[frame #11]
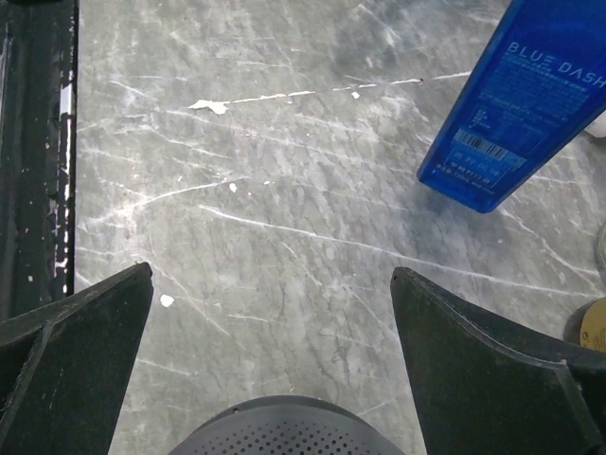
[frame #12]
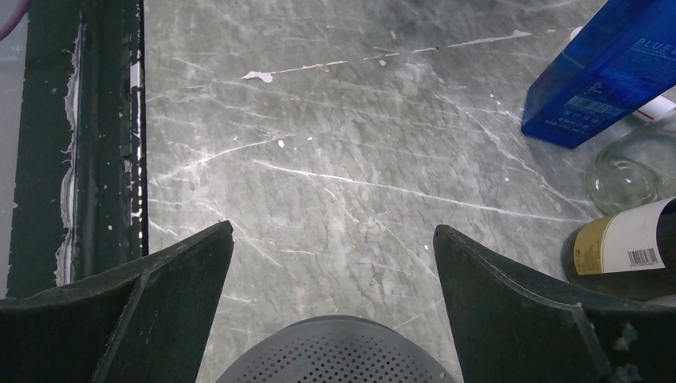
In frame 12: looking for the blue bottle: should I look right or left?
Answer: Right
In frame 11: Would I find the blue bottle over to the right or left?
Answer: Right
